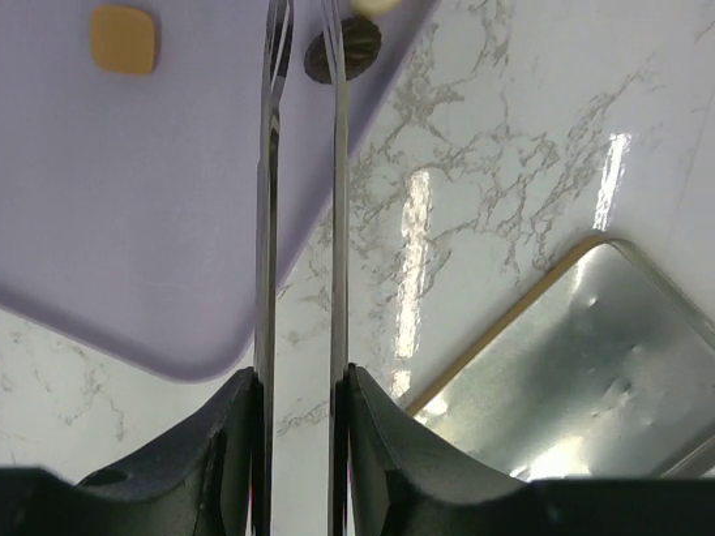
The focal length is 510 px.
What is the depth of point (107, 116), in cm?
24.1
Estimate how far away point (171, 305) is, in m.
0.28
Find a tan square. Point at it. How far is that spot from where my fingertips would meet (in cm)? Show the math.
Where the fingertips would meet: pixel (299, 379), depth ≈ 14.9 cm
Tan square: pixel (124, 39), depth ≈ 22.2 cm
Ahead = object depth - fingertip depth = 22.2 - 14.9 = 7.3 cm
Right of the fingertips ≈ -7.7 cm
Down from the fingertips ≈ -13.9 cm
Total distance = √(ahead² + right² + down²) = √(7.3² + (-7.7)² + (-13.9)²) = 17.5 cm
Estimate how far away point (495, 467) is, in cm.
33.3
